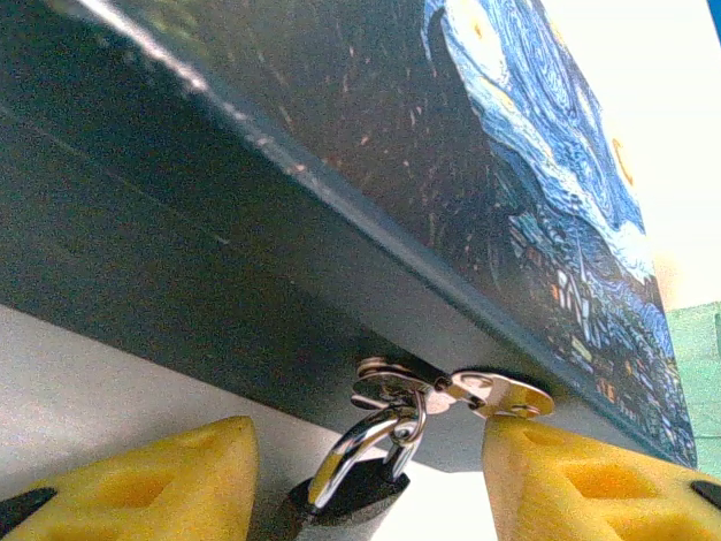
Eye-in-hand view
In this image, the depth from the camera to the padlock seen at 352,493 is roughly 9.2 cm.
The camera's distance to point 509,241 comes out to 7.6 cm.
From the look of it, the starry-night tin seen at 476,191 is 7.2 cm from the camera.
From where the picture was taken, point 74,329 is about 8.7 cm away.
